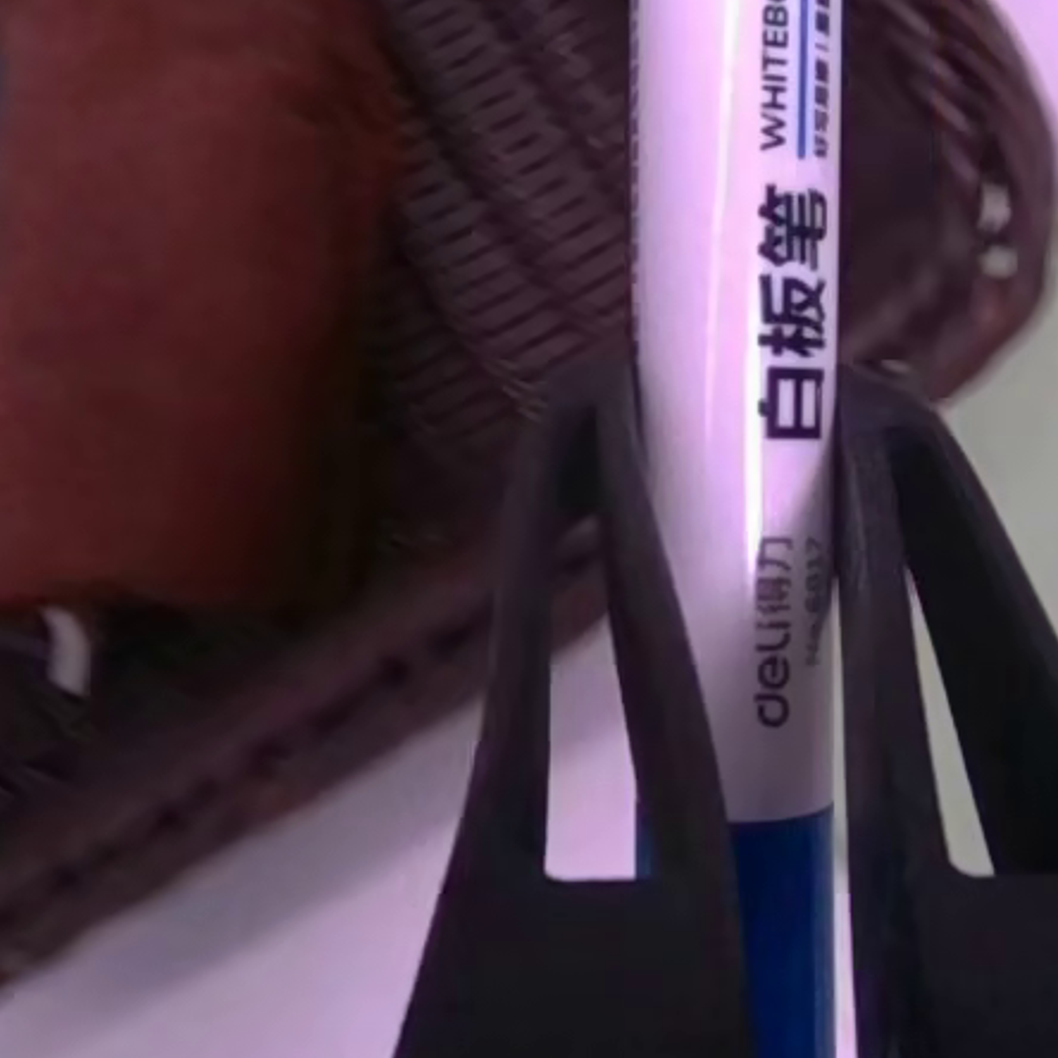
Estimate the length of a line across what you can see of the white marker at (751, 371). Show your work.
Physical span ~ 1.5 cm
Edge pixels: (637, 372), (837, 371)
Apparent span = sqrt((837 - 637)**2 + (372 - 371)**2) = 200 px
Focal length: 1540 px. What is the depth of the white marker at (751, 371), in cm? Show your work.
Depth = focal length * physical span / apparent span = 1540 * 1.5 / 200 = 11.6 cm
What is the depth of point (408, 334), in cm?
33.0
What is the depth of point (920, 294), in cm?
21.2
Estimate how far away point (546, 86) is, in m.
0.33
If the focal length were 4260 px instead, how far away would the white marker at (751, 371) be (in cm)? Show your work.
Depth = focal length * physical span / apparent span = 4260 * 1.5 / 200 = 31.9 cm
